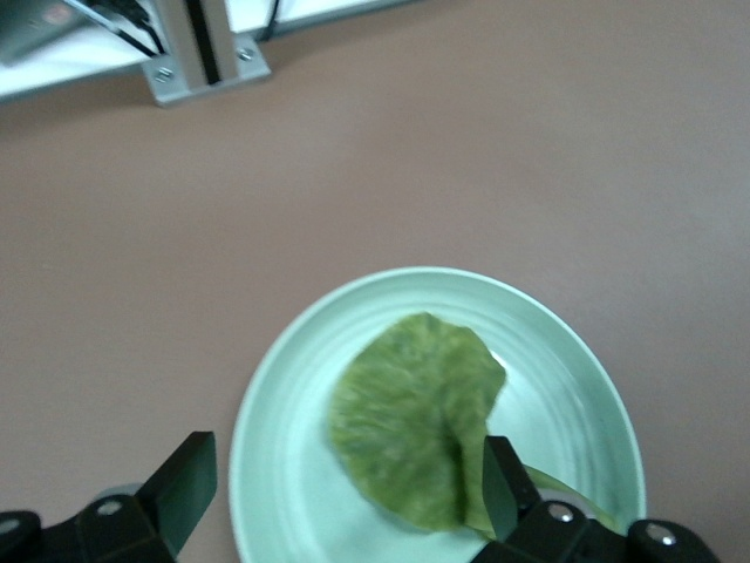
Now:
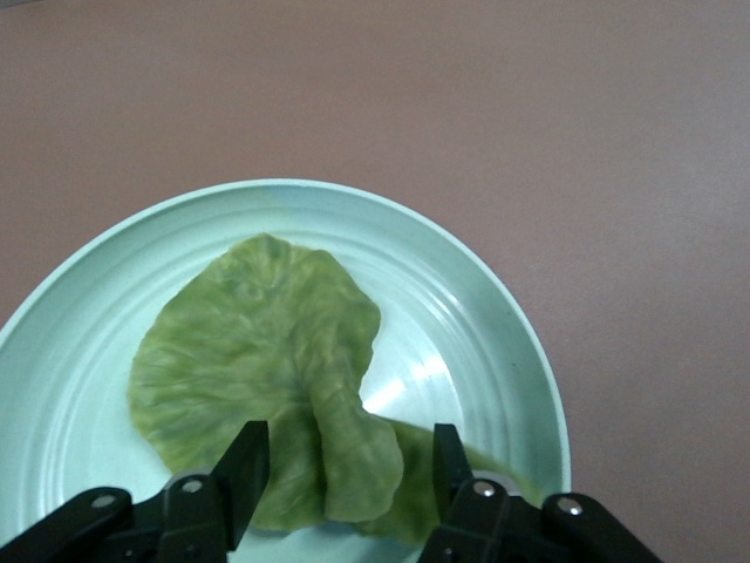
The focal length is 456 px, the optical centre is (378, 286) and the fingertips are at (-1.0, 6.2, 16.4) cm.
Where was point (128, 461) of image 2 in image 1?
[327, 464]
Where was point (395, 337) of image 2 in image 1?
[511, 391]
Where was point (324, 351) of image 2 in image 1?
[475, 407]
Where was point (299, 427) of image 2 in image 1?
[445, 458]
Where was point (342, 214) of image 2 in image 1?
[474, 293]
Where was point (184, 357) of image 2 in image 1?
[364, 396]
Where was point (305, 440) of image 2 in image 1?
[450, 468]
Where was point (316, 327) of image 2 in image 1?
[468, 389]
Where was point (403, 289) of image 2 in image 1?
[517, 354]
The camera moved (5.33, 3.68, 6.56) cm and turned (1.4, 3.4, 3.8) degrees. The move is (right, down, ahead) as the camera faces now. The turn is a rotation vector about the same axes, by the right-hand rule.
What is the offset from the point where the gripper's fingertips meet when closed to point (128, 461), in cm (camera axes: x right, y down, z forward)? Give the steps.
Same point in image 1: (327, 464)
Lens distortion: small
Corrected for the turn = (327, 464) rotated by (-1.4, -3.4, -3.8) degrees = (311, 482)
Shift in x = 311 − 128 = 183 px
Pixels from centre = 311 − 378 = -67 px
Depth = (focal length × move right − pixels from centre × move ahead) / shift = (456 × 5.33 − (-67) × 6.56) / 183 = (2430.48 − (-439.52)) / 183 = 2870 / 183 = 15.7 cm
Right of the camera = (x − centre x) × depth / focal length = (128 − 378) × 15.7 / 456 = -8.6 cm
Down from the camera = (y − centre y) × depth / focal length = (461 − 286) × 15.7 / 456 = 6.0 cm
Offset = (right, down, depth) − fingertips = (-8.6, 6.0, 15.7) − (-1.0, 6.2, 16.4) = (-7.6, -0.2, -0.7) cm
Between the fingers? no
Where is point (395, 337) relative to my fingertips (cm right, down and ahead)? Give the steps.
Same point in image 1: (511, 391)
Lens distortion: small
Corrected for the turn = (511, 391) rotated by (-1.4, -3.4, -3.8) degrees = (490, 393)
Shift in x = 490 − 395 = 95 px
Pixels from centre = 490 − 378 = 112 px
Depth = (focal length × move right − pixels from centre × move ahead) / shift = (456 × 5.33 − 112 × 6.56) / 95 = (2430.48 − 734.72) / 95 = 1695.76 / 95 = 17.9 cm
Right of the camera = (x − centre x) × depth / focal length = (395 − 378) × 17.9 / 456 = 0.7 cm
Down from the camera = (y − centre y) × depth / focal length = (337 − 286) × 17.9 / 456 = 2.0 cm
Offset = (right, down, depth) − fingertips = (0.7, 2.0, 17.9) − (-1.0, 6.2, 16.4) = (1.7, -4.2, 1.5) cm
Between the fingers? no
